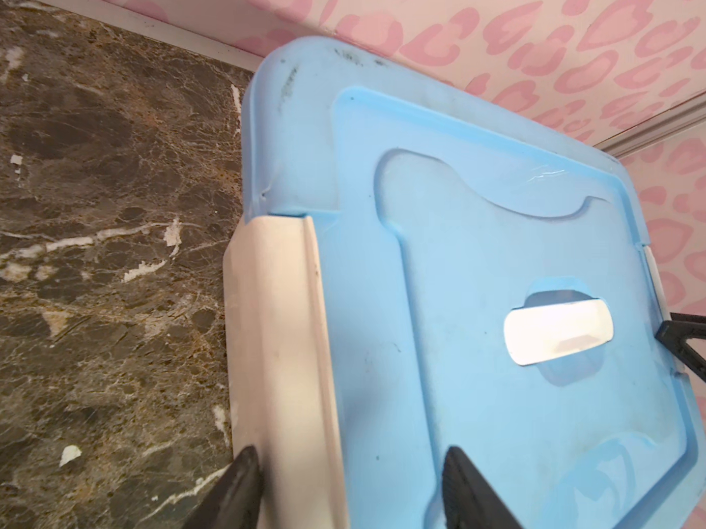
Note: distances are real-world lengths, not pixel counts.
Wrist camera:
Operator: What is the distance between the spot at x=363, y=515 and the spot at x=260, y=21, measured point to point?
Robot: 37.4 centimeters
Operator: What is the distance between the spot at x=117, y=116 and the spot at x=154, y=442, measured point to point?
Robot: 22.0 centimeters
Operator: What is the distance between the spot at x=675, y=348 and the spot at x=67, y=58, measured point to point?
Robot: 48.3 centimeters
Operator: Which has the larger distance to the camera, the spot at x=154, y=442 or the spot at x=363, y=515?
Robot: The spot at x=154, y=442
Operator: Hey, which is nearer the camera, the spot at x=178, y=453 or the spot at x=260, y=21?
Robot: The spot at x=178, y=453
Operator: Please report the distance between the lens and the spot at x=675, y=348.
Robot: 25.0 centimeters
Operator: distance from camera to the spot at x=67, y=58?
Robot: 24.6 centimeters
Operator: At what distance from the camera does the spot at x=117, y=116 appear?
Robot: 25.6 centimeters
